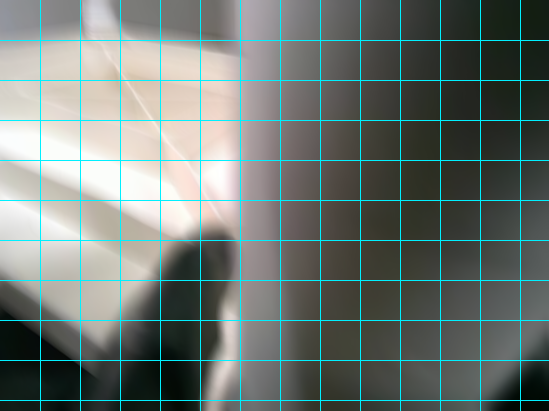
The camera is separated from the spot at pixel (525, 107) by 11.1 centimetres.
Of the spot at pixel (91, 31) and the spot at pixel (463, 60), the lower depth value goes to the spot at pixel (463, 60).
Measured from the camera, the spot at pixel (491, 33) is 11.0 centimetres away.
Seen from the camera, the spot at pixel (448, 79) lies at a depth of 11.4 centimetres.
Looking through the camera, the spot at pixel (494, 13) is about 10.9 centimetres away.
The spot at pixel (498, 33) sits 10.9 centimetres from the camera.
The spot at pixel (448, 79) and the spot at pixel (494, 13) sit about 2.3 centimetres from each other.
